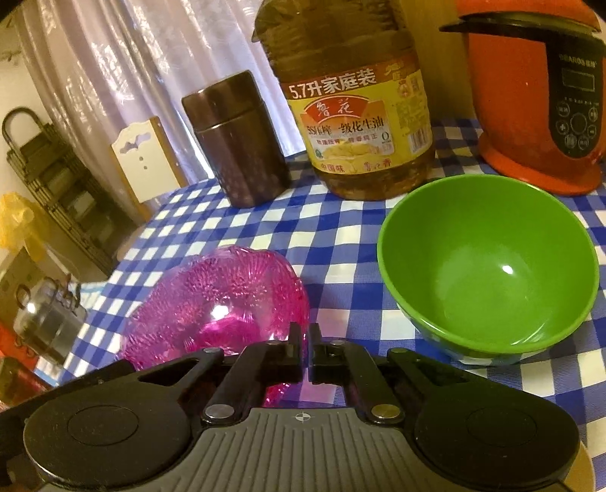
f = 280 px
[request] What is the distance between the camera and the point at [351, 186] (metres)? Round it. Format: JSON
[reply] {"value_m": 0.32}
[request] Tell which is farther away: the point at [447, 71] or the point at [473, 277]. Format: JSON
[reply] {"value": "point at [447, 71]"}
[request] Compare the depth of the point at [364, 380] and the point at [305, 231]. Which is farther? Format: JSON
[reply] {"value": "point at [305, 231]"}
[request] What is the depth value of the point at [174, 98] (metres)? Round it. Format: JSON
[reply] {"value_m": 1.17}
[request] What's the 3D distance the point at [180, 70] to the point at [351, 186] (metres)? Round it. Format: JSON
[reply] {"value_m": 1.32}
